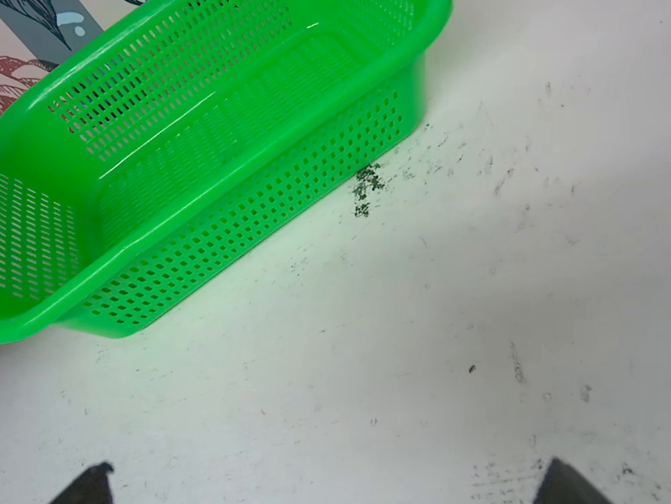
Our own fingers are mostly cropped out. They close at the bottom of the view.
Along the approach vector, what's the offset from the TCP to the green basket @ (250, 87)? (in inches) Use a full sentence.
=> The forward distance from the fingertips along the gripper's axis to the green basket @ (250, 87) is 16.5 in.
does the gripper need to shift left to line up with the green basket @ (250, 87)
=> yes
